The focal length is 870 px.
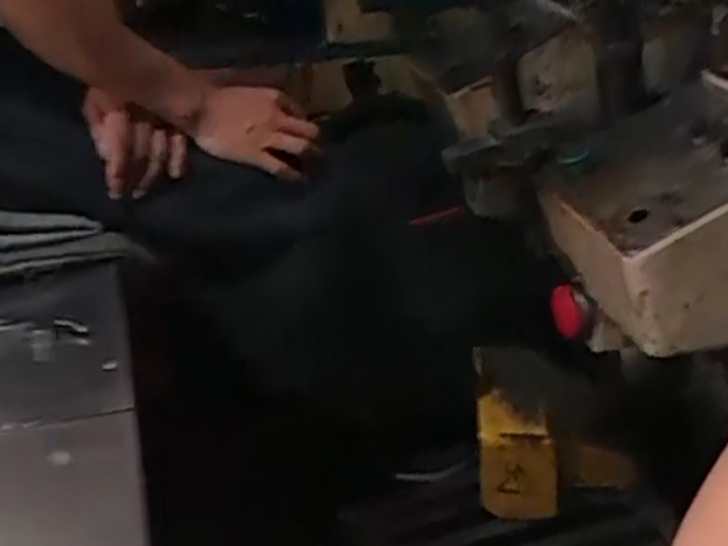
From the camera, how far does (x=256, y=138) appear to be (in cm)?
97.9

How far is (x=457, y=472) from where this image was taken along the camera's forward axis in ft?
4.349

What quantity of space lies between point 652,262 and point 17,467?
0.591m

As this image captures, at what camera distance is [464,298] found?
1318mm

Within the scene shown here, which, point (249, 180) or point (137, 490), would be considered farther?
point (249, 180)

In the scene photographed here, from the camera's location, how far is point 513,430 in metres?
1.205

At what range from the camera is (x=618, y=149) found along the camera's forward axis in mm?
929

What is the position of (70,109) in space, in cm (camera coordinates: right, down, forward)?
(-28.2, -15.7, 84.6)

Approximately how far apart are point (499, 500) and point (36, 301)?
0.670m

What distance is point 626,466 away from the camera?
1.233 metres

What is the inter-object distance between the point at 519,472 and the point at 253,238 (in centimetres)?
50.1

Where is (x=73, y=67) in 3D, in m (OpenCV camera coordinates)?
(-0.338, -0.240, 1.025)

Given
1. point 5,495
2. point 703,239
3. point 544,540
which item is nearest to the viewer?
point 5,495

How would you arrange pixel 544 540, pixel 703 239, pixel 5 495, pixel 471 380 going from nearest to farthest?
pixel 5 495 → pixel 703 239 → pixel 544 540 → pixel 471 380

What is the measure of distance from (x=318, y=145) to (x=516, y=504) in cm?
57.8

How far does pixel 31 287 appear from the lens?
0.909m

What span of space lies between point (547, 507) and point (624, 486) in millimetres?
117

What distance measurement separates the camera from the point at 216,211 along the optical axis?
93.3 cm

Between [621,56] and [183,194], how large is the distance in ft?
2.292

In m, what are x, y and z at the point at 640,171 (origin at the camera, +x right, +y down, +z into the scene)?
(0.288, -0.106, 0.896)

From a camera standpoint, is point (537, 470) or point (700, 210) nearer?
point (700, 210)

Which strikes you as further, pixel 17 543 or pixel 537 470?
pixel 537 470

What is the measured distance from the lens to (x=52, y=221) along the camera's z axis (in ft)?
3.048
